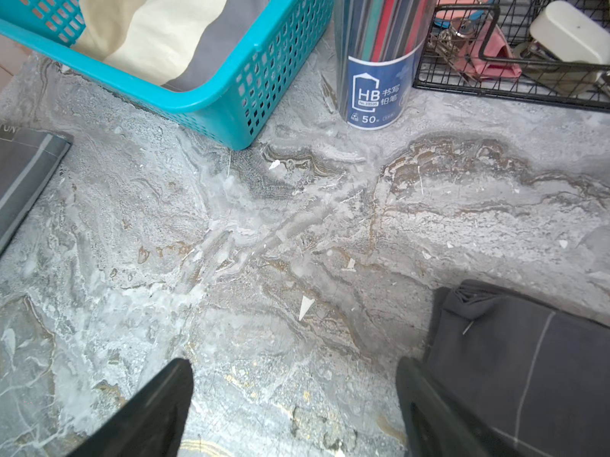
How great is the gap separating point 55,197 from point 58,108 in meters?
0.149

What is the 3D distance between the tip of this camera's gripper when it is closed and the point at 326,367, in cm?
11.3

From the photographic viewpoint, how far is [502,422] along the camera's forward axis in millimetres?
155

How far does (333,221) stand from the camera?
23.3 centimetres

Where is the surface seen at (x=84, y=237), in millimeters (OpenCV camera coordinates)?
(-245, 9, 279)

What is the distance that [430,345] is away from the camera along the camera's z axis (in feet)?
0.618

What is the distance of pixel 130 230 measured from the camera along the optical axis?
0.271 m

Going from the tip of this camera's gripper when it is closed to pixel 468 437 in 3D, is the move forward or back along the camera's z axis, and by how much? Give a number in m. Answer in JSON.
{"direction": "back", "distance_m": 0.034}

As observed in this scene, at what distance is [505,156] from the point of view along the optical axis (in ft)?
0.735

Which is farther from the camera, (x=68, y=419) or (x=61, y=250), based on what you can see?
(x=61, y=250)

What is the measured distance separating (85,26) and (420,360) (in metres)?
0.479

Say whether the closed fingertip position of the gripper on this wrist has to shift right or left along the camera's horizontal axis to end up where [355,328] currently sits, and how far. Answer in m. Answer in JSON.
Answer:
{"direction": "right", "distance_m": 0.040}

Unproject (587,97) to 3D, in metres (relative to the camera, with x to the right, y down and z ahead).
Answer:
(0.245, -0.106, 0.225)

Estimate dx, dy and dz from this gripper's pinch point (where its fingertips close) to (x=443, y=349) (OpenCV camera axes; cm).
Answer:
(9.3, 2.5, 7.6)

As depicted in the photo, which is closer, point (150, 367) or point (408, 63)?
point (408, 63)

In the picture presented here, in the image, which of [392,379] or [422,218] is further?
[422,218]

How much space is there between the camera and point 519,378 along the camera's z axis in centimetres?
15.9

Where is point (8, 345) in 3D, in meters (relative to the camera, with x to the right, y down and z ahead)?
(-0.297, 0.109, 0.251)

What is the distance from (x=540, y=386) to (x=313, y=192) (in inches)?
7.92

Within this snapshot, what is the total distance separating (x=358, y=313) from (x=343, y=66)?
0.606 feet

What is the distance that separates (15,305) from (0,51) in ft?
1.432

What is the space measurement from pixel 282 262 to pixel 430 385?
16.3 centimetres

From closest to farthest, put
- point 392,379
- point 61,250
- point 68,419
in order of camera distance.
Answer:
point 392,379
point 68,419
point 61,250

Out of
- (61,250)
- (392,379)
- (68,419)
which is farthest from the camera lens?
(61,250)

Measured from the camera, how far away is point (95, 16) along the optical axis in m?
0.294

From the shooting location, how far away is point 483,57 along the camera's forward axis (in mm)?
218

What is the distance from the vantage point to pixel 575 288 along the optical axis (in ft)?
0.608
